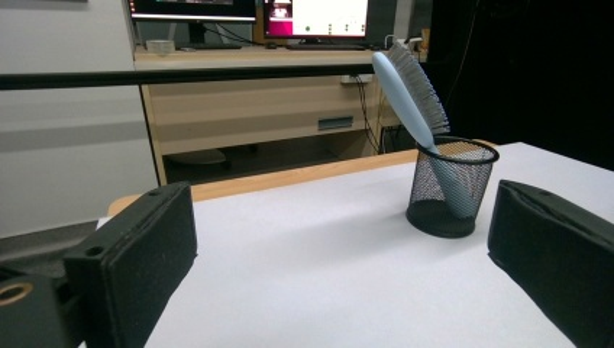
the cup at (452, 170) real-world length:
12 centimetres.
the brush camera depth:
32 centimetres.
